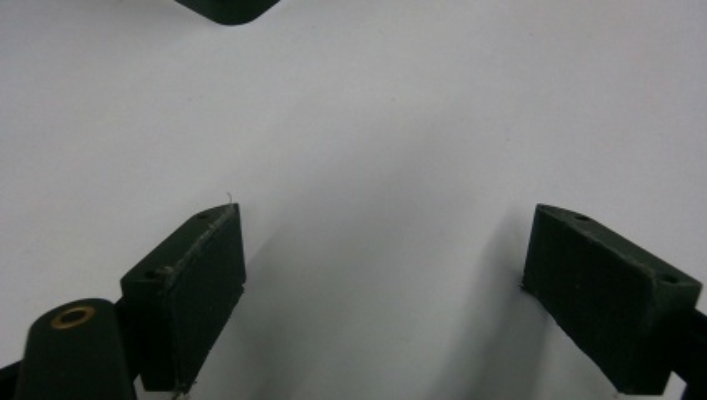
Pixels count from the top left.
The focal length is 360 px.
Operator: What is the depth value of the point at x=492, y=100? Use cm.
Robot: 13.8
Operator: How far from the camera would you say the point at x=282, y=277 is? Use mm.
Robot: 108
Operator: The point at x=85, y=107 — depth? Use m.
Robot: 0.138
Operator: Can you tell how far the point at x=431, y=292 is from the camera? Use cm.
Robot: 10.6
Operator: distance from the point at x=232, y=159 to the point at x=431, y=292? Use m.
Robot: 0.080
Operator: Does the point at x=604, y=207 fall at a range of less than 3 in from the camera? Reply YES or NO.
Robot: NO
